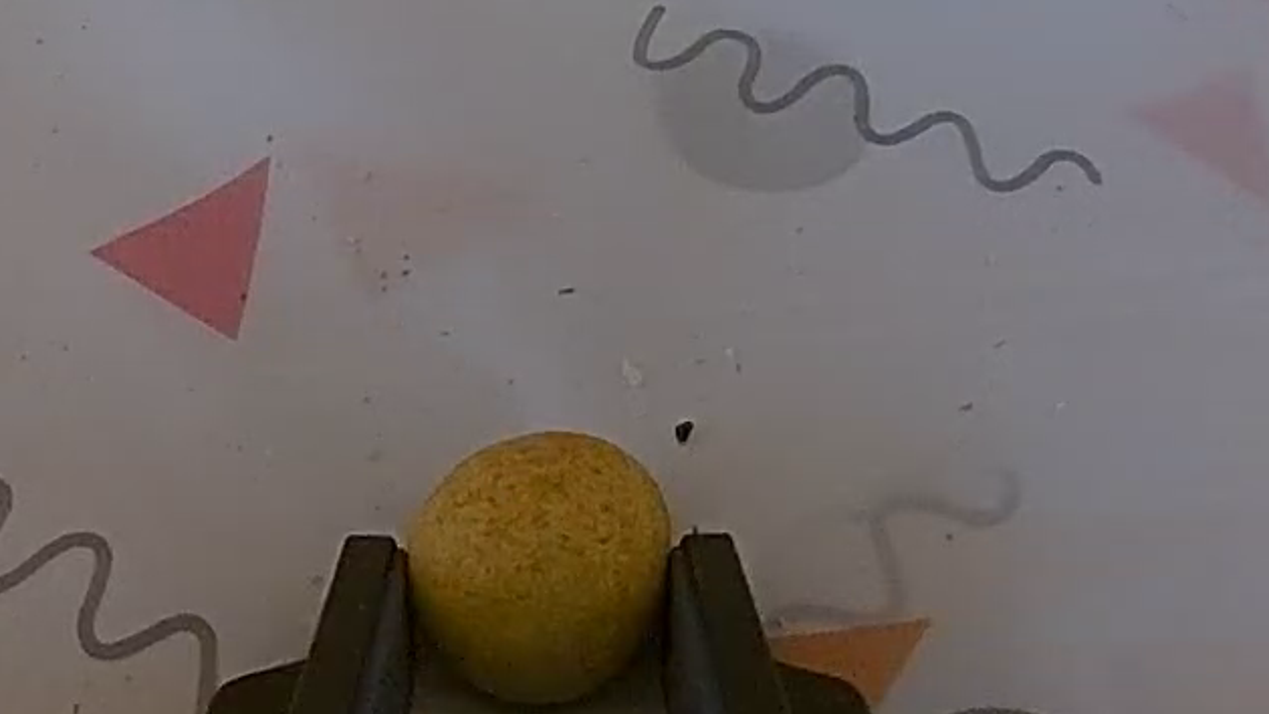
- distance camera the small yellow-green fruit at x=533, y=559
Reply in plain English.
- Maybe 4.4 inches.
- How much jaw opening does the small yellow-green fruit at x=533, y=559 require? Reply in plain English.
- Probably around 1.0 inches.
